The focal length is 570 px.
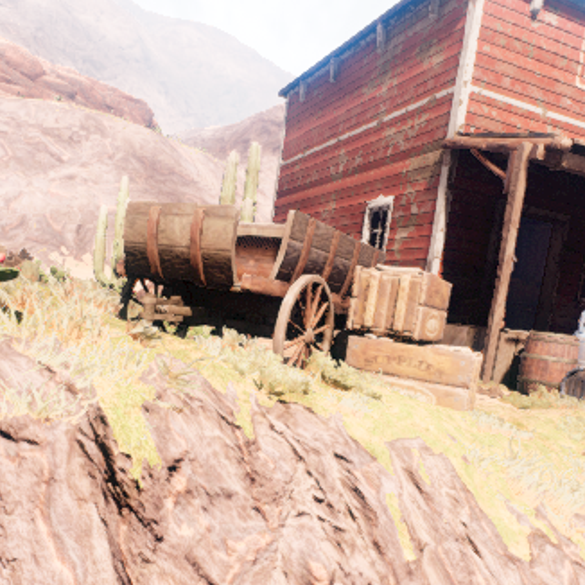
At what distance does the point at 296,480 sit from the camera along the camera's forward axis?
260 centimetres

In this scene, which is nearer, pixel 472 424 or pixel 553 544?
pixel 553 544

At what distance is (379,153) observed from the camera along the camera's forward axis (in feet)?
41.9

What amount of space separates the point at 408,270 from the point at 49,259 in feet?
95.7

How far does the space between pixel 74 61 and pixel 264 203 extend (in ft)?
160

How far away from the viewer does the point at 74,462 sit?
1.88 metres

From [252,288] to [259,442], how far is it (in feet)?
7.00

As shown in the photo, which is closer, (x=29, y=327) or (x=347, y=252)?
(x=29, y=327)

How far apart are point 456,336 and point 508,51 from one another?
5227 millimetres

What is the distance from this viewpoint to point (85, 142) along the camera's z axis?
38153mm

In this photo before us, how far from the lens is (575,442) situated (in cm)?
487

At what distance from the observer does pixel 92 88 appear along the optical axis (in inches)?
2072

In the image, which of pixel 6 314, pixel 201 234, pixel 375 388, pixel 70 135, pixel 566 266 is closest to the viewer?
pixel 6 314

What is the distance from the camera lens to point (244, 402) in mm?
2990

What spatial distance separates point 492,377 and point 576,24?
711 centimetres

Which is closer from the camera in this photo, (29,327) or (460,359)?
(29,327)

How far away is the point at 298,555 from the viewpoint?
225cm

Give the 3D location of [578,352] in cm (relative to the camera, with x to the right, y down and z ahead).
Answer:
(398, 89, 826)

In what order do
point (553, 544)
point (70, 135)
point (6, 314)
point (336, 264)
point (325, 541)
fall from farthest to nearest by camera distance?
1. point (70, 135)
2. point (336, 264)
3. point (553, 544)
4. point (325, 541)
5. point (6, 314)

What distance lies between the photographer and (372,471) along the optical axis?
297 centimetres

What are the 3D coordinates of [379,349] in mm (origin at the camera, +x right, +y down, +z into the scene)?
(750, 514, 5042)

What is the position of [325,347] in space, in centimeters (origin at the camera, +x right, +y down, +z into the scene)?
(33, 58, 582)

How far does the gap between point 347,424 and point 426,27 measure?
34.8 ft
